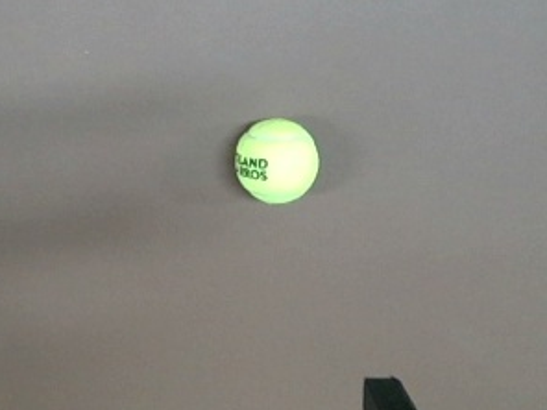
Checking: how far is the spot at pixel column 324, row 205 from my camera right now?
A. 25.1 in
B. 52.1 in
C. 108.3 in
A
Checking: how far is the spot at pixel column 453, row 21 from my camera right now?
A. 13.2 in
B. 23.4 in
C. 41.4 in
B
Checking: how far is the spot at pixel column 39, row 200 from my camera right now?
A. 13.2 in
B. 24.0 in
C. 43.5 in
B
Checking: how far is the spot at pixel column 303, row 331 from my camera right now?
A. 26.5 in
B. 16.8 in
A
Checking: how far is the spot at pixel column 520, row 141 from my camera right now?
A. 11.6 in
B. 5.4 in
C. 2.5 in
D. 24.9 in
D
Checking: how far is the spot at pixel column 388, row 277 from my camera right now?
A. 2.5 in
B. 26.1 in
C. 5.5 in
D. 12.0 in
B
